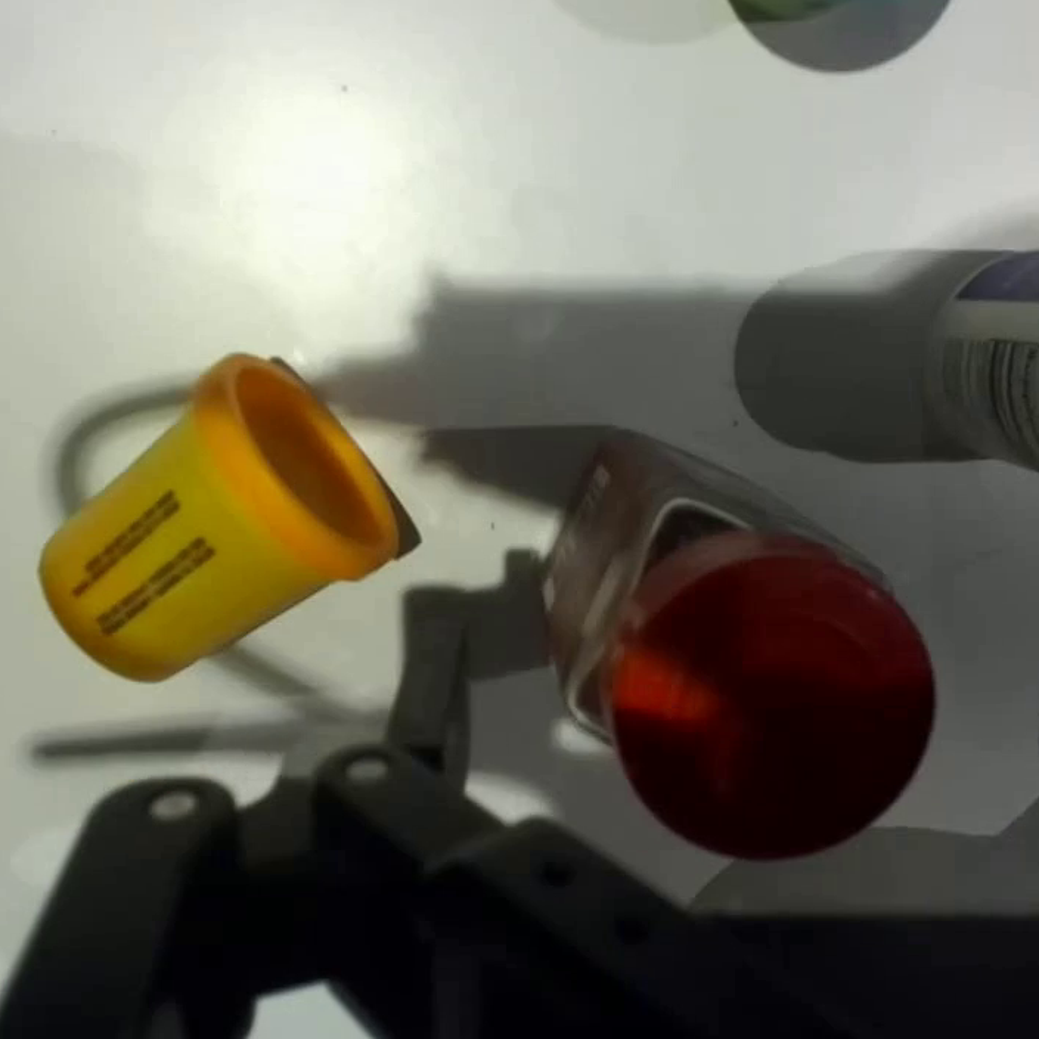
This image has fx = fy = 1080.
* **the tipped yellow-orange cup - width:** 40 mm
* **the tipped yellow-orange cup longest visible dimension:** 69 mm
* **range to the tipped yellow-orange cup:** 195 mm
